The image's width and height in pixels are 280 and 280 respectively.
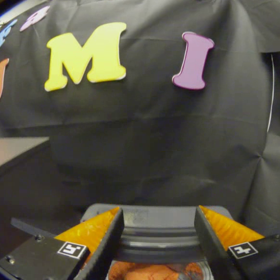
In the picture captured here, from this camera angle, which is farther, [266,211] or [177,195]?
[177,195]

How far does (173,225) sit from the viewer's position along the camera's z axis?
0.279 metres

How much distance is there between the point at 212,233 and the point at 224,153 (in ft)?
2.053

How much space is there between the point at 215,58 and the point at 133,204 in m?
0.943

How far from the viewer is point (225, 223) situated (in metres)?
0.094

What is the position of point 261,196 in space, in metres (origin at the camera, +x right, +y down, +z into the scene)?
(0.514, 0.274, 0.469)

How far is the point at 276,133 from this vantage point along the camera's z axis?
444 millimetres

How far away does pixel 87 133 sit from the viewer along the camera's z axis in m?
0.638

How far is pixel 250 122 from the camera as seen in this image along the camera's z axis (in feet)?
1.668

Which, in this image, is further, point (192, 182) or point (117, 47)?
point (192, 182)

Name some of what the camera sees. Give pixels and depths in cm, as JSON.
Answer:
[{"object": "washing machine", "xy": [158, 221], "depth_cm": 29.7}]

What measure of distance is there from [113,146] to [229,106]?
53.4 cm

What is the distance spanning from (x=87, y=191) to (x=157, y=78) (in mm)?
725

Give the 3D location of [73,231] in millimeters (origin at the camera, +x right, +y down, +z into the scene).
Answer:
(-56, 79, 91)

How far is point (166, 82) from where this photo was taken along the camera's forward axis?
0.560 metres

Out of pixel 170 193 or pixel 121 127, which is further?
pixel 170 193

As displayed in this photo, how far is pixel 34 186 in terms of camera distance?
235 mm

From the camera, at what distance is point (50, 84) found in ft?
1.752
